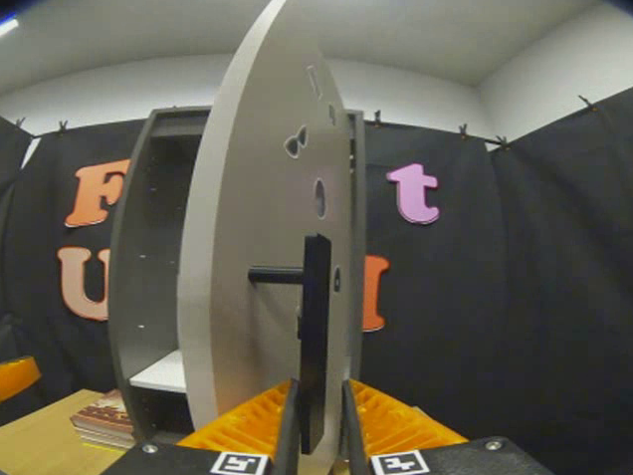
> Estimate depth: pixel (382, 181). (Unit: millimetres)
1105
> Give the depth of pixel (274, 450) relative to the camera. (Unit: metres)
0.077
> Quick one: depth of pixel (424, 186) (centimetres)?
110.4
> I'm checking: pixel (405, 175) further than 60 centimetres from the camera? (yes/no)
Yes
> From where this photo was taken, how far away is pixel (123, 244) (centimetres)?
45.2
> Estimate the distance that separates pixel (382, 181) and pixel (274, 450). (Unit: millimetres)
1100
